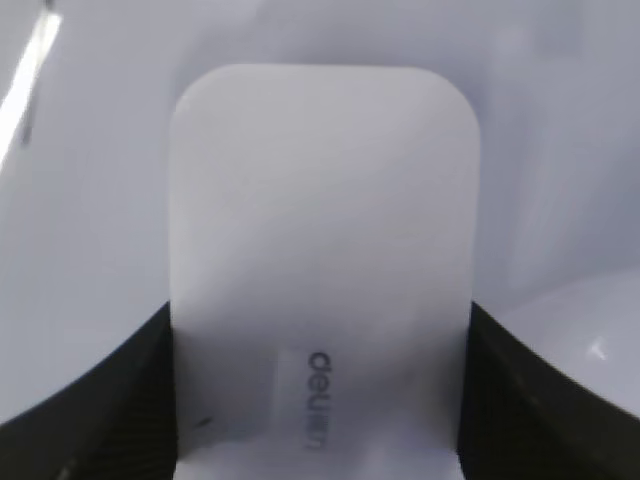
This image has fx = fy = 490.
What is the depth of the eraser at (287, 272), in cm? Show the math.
Actual size ≈ 6.4 cm
Opposite edges: (170, 272), (472, 272)
Size in pixels = 472 - 170 = 302 px
Distance = focal length · actual size / size in pixels = 490 · 6.4 / 302 = 10.4 cm
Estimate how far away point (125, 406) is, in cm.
7.5
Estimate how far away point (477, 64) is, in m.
0.128
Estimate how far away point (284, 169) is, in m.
0.101
